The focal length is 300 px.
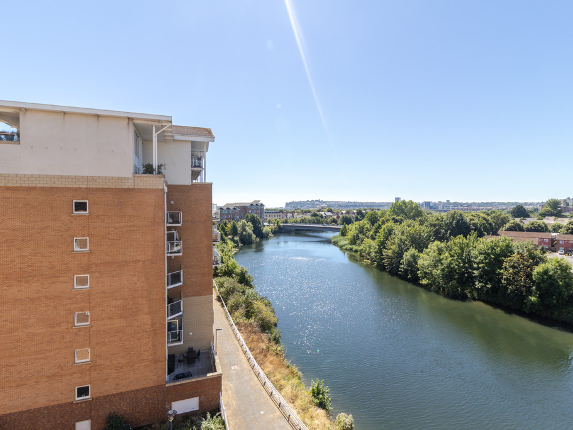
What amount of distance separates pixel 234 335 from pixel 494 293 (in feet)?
86.1

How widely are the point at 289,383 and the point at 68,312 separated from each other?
10071 mm

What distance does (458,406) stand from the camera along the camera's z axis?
1478 centimetres

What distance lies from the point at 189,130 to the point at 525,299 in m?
30.9

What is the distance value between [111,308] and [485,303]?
32557 millimetres

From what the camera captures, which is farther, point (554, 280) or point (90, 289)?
point (554, 280)

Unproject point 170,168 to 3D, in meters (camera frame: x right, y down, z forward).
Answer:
(-5.29, -2.12, 13.89)

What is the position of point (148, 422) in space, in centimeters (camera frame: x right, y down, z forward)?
(-512, 775, 1138)

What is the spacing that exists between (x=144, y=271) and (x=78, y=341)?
306 centimetres

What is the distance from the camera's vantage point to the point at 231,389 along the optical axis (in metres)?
13.3

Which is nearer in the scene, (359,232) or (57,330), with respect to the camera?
(57,330)

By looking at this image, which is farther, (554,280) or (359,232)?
(359,232)

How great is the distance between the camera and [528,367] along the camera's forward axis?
18.2m

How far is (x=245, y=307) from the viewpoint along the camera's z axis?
2255cm

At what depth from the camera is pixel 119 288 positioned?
35.9 ft

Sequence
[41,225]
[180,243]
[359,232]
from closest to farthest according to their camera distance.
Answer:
[41,225] → [180,243] → [359,232]

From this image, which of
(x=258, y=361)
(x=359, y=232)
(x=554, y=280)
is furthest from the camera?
(x=359, y=232)

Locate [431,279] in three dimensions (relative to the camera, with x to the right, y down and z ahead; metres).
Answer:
(17.22, 7.63, 34.83)

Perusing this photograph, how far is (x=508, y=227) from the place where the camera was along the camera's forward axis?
72.8 meters

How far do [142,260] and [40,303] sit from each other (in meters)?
3.23

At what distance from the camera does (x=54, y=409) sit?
10.4 metres

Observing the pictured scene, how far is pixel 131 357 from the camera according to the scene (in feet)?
36.5

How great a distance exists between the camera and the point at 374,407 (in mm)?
14793
